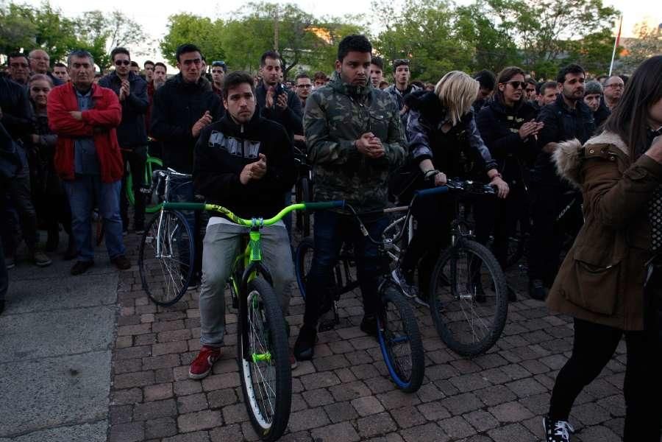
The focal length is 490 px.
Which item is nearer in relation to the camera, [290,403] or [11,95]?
[290,403]

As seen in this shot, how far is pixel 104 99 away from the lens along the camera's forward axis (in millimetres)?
5391

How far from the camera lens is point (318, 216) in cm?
371

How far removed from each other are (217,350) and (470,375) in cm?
186

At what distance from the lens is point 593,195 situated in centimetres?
232

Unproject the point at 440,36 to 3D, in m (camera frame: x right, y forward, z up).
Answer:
(10.22, 45.94, 17.12)

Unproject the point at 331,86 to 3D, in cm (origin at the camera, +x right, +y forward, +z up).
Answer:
(0, 351, 95)

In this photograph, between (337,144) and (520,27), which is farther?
(520,27)

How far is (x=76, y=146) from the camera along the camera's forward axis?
5.30 m

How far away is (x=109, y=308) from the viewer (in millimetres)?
4695

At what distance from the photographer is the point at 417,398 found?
10.8 ft

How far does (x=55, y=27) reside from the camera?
56.4 metres

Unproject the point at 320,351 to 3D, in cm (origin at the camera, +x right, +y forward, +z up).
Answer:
(-9, 396, -104)

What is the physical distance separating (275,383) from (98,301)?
2.92 meters

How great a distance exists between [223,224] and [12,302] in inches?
113

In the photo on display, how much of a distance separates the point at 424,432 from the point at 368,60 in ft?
8.06

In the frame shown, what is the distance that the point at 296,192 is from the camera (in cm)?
775

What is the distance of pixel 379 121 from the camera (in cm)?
359

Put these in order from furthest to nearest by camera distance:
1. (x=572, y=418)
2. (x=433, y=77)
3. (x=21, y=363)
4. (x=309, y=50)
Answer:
(x=309, y=50)
(x=433, y=77)
(x=21, y=363)
(x=572, y=418)

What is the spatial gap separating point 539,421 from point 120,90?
20.2 feet

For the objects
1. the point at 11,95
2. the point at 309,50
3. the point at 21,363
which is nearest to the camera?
the point at 21,363

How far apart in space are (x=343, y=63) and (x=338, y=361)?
7.23ft
